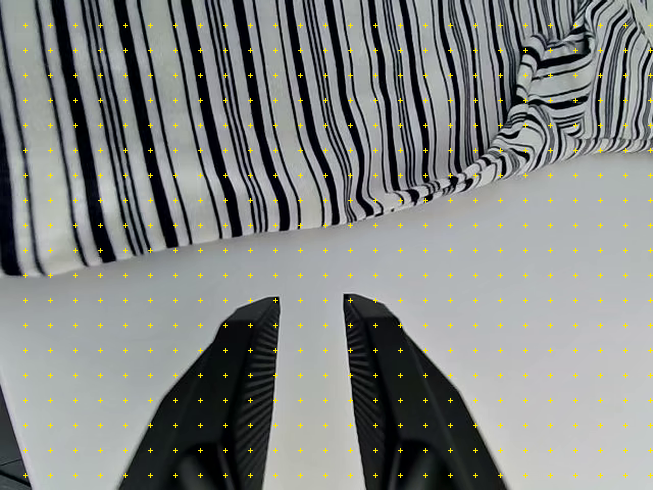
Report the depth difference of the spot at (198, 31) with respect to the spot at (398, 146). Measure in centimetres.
-4 cm

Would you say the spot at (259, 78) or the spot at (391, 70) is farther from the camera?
the spot at (391, 70)

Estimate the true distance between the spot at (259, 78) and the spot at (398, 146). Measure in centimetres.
7 cm

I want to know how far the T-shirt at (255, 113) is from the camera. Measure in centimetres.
13 cm

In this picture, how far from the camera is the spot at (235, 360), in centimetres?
6 cm

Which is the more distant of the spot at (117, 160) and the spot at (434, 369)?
the spot at (117, 160)

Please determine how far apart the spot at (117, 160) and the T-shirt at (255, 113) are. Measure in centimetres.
5 cm

